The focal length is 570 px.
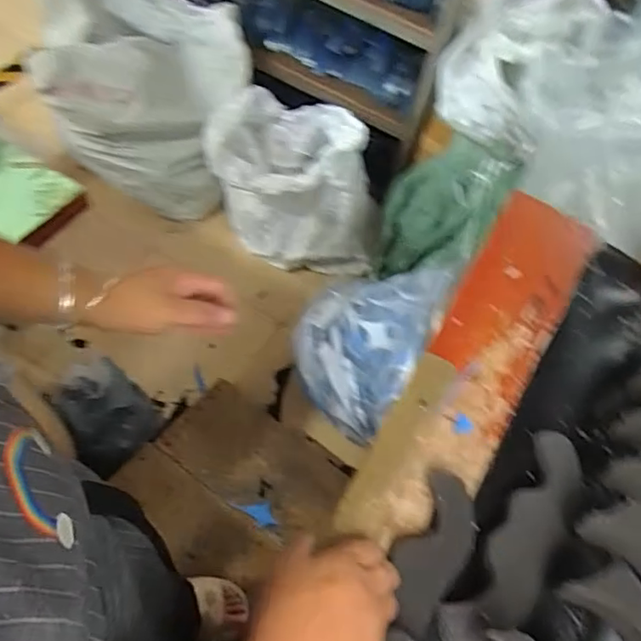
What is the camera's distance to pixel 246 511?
1.345 meters

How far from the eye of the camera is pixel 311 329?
1.468m

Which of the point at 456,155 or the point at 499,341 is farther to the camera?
the point at 456,155

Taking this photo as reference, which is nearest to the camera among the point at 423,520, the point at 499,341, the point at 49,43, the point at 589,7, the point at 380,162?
the point at 423,520

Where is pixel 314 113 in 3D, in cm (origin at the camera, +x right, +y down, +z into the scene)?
(-1.4, -54.4, 151.9)

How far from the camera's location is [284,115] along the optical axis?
1601mm

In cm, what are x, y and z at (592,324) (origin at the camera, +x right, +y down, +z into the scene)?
(31.2, 0.5, 65.1)

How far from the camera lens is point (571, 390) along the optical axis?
60.1 centimetres

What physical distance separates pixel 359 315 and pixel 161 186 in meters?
0.775

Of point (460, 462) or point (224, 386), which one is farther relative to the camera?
point (224, 386)

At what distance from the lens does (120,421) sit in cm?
140.5

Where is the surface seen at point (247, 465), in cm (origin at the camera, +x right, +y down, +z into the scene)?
(-17.5, 35.0, 138.6)

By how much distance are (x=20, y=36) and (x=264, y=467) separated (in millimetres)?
1665

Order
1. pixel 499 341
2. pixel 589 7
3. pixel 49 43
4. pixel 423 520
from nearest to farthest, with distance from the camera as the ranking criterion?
1. pixel 423 520
2. pixel 499 341
3. pixel 589 7
4. pixel 49 43

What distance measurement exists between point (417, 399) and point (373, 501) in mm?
98

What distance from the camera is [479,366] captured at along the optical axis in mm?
584

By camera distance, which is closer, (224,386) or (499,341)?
(499,341)

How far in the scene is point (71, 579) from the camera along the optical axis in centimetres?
27.0

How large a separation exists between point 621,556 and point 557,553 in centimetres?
7.0

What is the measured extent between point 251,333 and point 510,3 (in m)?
1.113

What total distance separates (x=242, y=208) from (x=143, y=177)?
29.9 centimetres

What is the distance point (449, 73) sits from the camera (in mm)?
1365

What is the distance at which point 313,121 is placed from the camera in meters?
1.543
